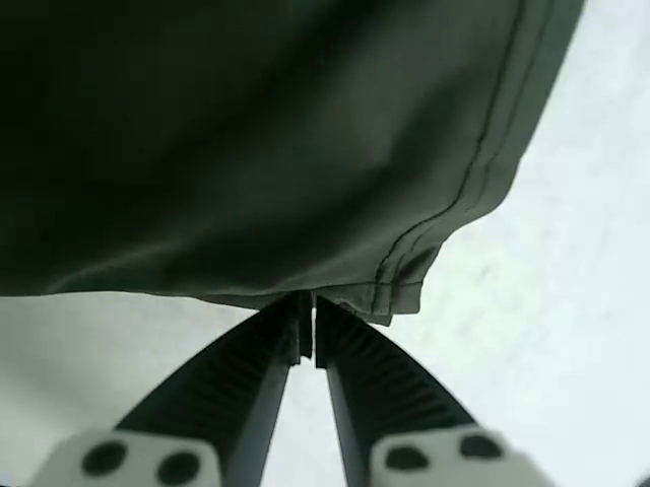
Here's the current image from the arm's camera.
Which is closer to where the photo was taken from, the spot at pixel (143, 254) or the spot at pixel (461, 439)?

The spot at pixel (461, 439).

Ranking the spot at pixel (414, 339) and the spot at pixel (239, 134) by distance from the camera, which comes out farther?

The spot at pixel (414, 339).

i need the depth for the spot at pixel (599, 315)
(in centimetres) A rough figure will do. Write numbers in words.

Sixteen centimetres.

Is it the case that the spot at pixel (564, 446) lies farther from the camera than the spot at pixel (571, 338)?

Yes.

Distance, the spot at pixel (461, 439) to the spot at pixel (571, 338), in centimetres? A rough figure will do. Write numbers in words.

Eleven centimetres.

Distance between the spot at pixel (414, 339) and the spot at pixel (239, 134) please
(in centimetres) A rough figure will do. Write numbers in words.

Ten centimetres.

